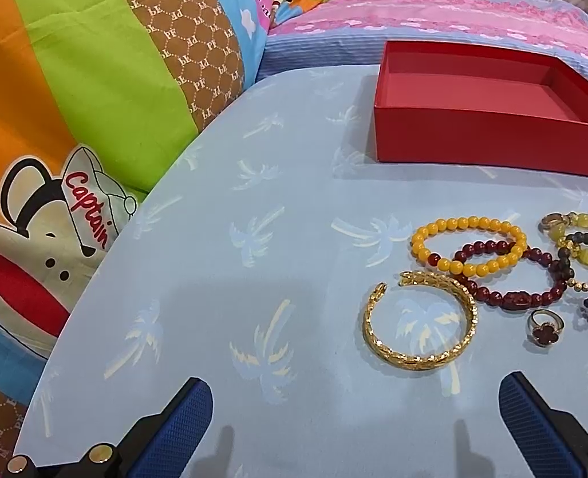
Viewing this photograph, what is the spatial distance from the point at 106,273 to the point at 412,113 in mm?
261

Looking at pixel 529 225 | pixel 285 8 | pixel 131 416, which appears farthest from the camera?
pixel 285 8

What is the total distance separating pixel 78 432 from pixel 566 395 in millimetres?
268

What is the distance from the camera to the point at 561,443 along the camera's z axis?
5.4 cm

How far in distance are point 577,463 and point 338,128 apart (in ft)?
1.075

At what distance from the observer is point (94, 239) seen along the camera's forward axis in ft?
1.036

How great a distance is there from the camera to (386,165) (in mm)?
272

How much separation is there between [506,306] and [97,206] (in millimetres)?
359

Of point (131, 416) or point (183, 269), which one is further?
point (183, 269)

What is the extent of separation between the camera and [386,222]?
22.5 centimetres

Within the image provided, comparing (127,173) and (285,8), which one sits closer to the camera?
(127,173)

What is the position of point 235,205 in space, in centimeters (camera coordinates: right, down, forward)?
(-4.6, -2.7, 27.2)

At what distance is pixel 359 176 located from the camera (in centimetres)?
26.8

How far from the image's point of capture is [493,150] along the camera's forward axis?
0.773ft

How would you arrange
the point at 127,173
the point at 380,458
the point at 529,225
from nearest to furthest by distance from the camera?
the point at 380,458 → the point at 529,225 → the point at 127,173

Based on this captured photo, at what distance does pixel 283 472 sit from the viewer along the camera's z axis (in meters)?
0.129

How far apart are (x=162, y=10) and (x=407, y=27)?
0.399 metres

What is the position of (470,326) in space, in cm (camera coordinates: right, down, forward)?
(8.7, 4.3, 15.4)

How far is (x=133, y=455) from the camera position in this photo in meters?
0.068

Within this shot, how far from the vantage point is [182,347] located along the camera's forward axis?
188mm

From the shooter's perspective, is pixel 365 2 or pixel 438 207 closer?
pixel 438 207

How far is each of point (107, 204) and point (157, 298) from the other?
0.555 ft

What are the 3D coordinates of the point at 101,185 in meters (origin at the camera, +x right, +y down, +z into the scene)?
(-0.200, -0.058, 0.321)
